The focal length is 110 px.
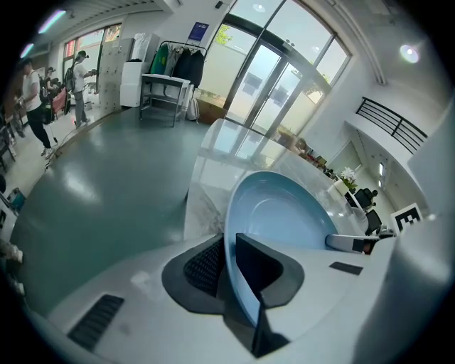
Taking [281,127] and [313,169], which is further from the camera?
[281,127]

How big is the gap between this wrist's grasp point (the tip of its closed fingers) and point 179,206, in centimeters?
82.4

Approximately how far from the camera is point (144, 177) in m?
0.827

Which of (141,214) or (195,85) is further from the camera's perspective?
(195,85)

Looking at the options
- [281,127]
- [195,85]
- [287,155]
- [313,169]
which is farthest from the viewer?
[281,127]

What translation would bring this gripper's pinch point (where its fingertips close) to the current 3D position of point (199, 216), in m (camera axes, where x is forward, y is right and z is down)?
(0.016, -0.045, -0.011)

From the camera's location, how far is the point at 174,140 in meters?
1.347

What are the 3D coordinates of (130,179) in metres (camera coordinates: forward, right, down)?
(0.750, -0.879, -0.025)

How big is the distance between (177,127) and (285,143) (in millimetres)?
2959

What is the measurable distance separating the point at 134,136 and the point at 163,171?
0.813 m

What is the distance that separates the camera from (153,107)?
1474 mm

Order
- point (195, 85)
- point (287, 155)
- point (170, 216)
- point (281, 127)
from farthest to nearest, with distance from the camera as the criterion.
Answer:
point (281, 127) → point (195, 85) → point (170, 216) → point (287, 155)

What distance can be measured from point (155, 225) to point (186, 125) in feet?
5.896

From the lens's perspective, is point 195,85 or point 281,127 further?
point 281,127

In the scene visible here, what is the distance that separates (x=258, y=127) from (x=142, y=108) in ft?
9.349

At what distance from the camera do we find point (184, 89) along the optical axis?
53.05 inches

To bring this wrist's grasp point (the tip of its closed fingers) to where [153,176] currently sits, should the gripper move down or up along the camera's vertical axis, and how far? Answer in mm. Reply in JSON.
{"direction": "up", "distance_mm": 114}

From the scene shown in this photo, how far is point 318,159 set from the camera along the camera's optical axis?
9.399 feet

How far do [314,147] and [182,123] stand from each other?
13.211 ft

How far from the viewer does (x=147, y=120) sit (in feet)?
4.654

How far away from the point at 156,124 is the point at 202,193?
2.001 m

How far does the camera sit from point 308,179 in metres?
0.396

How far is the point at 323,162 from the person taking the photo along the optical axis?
2.912 meters

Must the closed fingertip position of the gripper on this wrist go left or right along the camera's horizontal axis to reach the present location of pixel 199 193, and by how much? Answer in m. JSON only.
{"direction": "left", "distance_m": 0.051}

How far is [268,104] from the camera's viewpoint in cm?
244.7

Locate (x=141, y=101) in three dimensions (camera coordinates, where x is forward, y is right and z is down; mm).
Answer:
(1170, -1394, -1273)

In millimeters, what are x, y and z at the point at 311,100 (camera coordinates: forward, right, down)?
(2240, 2377, -2432)
